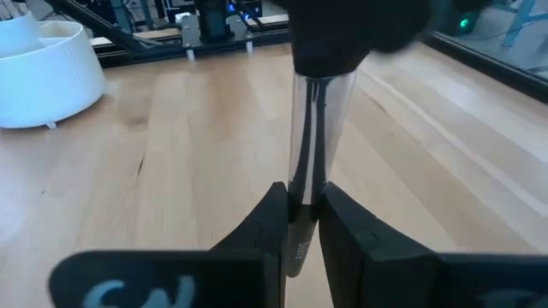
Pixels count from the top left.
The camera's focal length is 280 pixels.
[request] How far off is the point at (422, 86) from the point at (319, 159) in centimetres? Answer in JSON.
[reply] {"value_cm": 39.1}
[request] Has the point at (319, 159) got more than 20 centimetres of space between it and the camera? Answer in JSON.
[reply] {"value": false}
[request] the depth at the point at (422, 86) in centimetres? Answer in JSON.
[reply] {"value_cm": 39.9}
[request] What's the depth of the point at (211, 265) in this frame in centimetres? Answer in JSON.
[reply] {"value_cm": 3.4}
